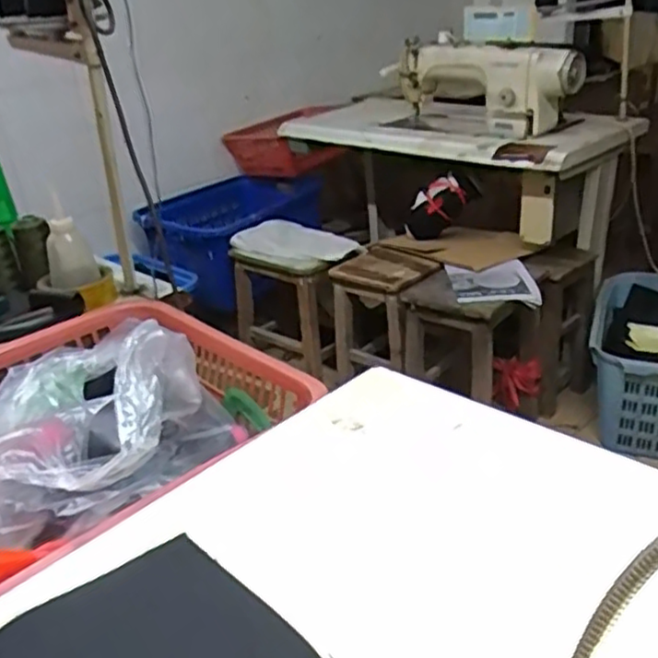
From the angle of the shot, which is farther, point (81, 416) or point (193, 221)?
point (193, 221)

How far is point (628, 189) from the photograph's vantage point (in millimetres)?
1852

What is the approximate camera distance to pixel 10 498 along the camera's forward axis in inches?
22.40

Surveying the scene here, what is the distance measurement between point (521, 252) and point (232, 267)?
0.829m

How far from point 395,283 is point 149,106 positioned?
3.488 feet

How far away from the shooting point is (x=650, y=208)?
266.5 centimetres

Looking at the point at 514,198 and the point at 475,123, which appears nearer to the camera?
the point at 514,198

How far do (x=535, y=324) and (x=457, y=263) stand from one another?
0.822 feet

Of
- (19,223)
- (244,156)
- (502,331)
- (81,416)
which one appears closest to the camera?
(81,416)

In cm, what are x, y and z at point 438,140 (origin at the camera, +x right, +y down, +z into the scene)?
(28.0, -48.3, 177.3)

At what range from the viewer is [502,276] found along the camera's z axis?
1.639m

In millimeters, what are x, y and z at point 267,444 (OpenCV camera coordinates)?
(-53, 100, 598)

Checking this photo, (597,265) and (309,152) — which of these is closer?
(597,265)

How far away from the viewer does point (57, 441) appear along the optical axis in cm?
53.8

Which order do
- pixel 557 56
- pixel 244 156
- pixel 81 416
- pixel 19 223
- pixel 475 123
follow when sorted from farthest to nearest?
1. pixel 244 156
2. pixel 475 123
3. pixel 557 56
4. pixel 19 223
5. pixel 81 416

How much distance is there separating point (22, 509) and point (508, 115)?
4.801 ft

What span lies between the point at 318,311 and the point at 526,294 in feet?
1.949

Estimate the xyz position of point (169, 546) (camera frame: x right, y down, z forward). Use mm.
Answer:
(-112, 152, 486)

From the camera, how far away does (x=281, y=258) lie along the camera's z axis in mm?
1922

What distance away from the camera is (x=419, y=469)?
1.927 ft

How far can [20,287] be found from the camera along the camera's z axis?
0.939m

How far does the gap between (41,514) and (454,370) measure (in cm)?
135.9

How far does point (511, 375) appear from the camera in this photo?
1.816 metres
